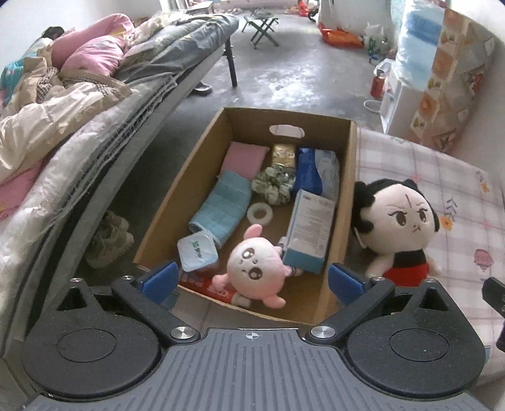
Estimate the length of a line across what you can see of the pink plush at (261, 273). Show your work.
Physical span ≈ 9.1 cm
Edge pixels: (231, 252), (281, 287)
Span in pixels = √((281 − 231)² + (287 − 252)²) = 61 px
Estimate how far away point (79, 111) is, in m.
0.499
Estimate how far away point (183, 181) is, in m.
0.388
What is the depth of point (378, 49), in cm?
150.8
